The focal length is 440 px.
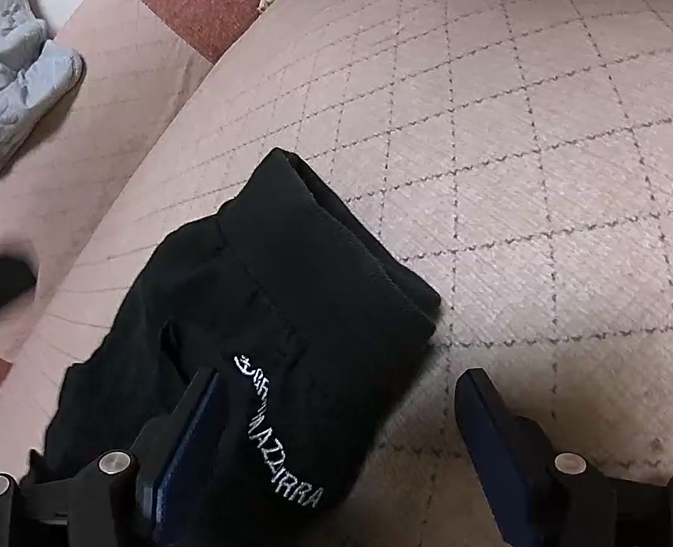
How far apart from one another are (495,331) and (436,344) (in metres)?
0.021

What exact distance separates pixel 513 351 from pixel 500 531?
6.1 cm

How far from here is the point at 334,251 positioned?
5.90 inches

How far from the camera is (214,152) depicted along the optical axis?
1.095 ft

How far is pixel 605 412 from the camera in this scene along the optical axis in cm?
9.7

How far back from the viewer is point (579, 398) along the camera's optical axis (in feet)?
0.339

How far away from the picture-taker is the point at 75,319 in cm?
40.8

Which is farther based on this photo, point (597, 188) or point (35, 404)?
point (35, 404)

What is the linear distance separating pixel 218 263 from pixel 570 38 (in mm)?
193

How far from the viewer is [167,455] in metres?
0.078

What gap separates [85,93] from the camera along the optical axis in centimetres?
46.0

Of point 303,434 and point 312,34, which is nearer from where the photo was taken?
point 303,434

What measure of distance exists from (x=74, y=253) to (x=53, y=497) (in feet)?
1.991

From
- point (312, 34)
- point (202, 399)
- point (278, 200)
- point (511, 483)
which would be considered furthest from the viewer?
point (312, 34)

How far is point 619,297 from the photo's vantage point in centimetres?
10.8

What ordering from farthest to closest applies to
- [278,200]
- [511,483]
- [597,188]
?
[278,200] > [597,188] > [511,483]

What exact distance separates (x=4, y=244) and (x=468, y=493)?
0.688m

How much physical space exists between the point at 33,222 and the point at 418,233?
1.930ft

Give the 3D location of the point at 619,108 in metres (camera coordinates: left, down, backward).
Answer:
(-0.107, -0.062, -0.132)

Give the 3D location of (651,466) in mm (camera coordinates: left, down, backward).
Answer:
(-79, 50, -82)

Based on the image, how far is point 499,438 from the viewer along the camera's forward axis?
82mm

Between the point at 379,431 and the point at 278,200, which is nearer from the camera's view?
the point at 379,431

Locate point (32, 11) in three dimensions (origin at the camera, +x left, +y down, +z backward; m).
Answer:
(0.560, -0.473, -0.547)
